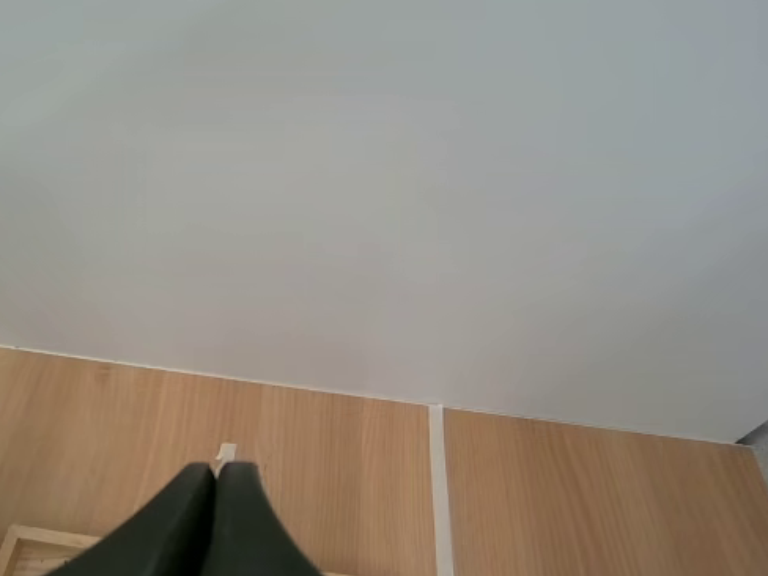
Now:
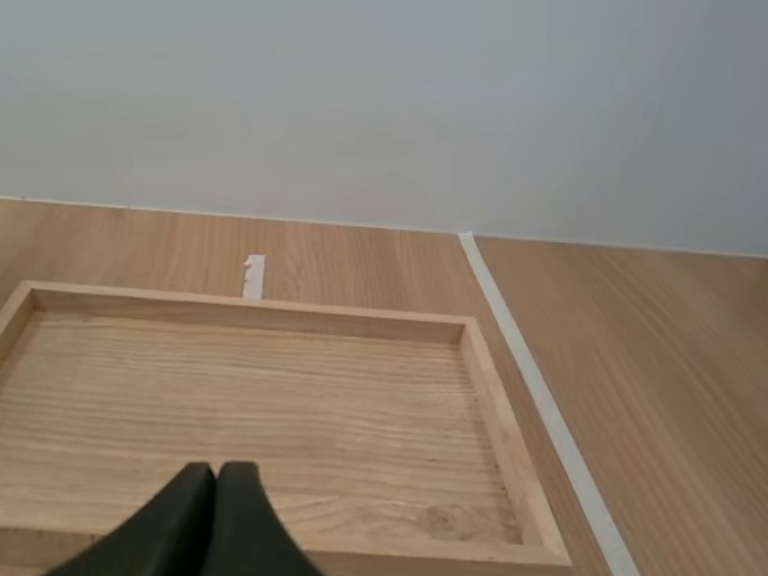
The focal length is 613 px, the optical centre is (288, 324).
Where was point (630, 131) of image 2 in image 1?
[608, 352]
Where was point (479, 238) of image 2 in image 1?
[448, 411]
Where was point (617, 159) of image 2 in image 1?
[593, 368]
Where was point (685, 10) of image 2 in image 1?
[677, 278]
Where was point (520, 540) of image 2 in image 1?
out of view
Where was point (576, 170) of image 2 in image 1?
[550, 372]
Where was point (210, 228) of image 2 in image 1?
[190, 396]
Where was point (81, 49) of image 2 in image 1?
[56, 260]
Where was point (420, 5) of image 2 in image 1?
[398, 256]
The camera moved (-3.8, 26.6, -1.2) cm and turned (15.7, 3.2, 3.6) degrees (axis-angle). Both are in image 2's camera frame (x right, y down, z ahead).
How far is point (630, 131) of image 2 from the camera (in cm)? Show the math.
Match in image 1: (608, 352)
Lens distortion: small
Without the rotation = (608, 352) rotated by (-15.7, -3.2, -3.6) degrees = (586, 503)
Disparity in y = 503 − 131 = 372 px
Pixels from centre = 503 − 324 = 179 px
Depth = (focal length × move down − pixels from centre × move ahead) / disparity = (613 × 26.6 − 179 × (-1.2)) / 372 = (16305.8 − (-214.8)) / 372 = 16520.6 / 372 = 44.4 cm
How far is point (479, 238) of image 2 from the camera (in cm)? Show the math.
Match in image 1: (448, 411)
Lens distortion: small
Without the rotation = (448, 411) rotated by (-15.7, -3.2, -3.6) degrees = (434, 581)
Disparity in y = 581 − 238 = 343 px
Pixels from centre = 581 − 324 = 257 px
Depth = (focal length × move down − pixels from centre × move ahead) / disparity = (613 × 26.6 − 257 × (-1.2)) / 343 = (16305.8 − (-308.4)) / 343 = 16614.2 / 343 = 48.4 cm
